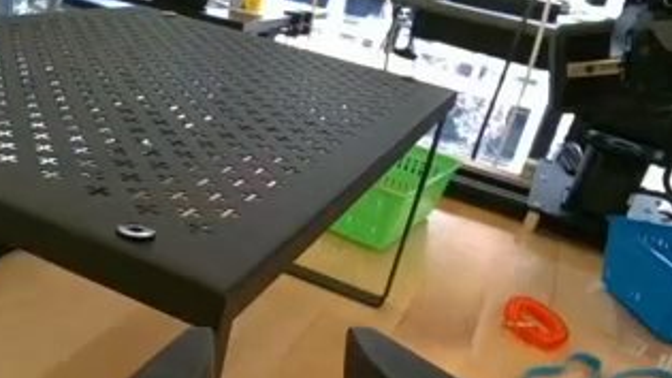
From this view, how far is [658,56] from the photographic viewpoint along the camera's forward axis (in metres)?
0.503

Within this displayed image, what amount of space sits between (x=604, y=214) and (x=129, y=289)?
0.630 meters

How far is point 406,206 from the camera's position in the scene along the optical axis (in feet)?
1.847

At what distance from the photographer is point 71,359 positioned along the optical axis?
345 mm

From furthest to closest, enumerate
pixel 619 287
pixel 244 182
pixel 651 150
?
pixel 651 150 → pixel 619 287 → pixel 244 182

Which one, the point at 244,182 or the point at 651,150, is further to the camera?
the point at 651,150

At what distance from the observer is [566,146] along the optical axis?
74.3 cm

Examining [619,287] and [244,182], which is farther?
[619,287]

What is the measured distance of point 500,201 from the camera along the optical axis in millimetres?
741

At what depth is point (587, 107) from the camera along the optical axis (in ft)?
1.801

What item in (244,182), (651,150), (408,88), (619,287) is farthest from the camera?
(651,150)

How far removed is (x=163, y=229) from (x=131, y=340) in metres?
0.233

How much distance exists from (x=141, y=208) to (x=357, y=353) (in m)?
0.097

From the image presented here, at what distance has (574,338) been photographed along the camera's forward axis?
52.2 centimetres

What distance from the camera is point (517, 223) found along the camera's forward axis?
724 millimetres

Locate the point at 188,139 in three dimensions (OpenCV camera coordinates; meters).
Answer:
(-0.053, -0.017, 0.241)

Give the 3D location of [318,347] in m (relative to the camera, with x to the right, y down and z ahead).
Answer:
(-0.012, 0.097, 0.421)

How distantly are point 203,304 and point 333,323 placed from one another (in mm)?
312

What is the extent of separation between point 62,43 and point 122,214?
20.5cm

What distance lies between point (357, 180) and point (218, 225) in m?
0.075

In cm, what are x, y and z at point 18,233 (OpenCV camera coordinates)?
(-7.9, 1.1, 16.1)

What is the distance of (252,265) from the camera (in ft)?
0.531

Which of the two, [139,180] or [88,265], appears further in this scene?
[139,180]
